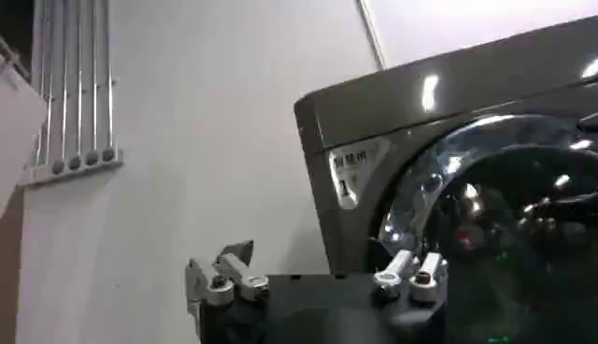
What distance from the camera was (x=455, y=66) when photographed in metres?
0.622

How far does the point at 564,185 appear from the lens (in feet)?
1.709

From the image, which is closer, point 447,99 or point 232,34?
point 447,99

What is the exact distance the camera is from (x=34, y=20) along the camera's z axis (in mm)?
2020

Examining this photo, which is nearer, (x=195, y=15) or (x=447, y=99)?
(x=447, y=99)

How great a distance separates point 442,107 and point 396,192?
0.198 meters

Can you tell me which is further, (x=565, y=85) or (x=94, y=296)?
(x=94, y=296)

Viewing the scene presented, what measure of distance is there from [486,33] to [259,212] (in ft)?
4.734

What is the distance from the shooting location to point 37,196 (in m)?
1.652

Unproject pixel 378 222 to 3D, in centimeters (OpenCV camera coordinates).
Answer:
(15.9, 9.8, 59.8)

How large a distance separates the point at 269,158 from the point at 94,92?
1.146 meters

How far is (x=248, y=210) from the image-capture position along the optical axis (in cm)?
145.3

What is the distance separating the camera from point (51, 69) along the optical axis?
187.8 centimetres

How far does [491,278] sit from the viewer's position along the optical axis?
51.9 cm

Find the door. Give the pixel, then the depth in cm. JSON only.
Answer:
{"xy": [505, 215], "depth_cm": 53.5}

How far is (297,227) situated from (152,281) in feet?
2.377

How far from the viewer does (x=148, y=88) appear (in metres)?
1.738

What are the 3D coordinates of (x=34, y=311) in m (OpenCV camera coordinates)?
(-1.265, 0.670, 1.477)
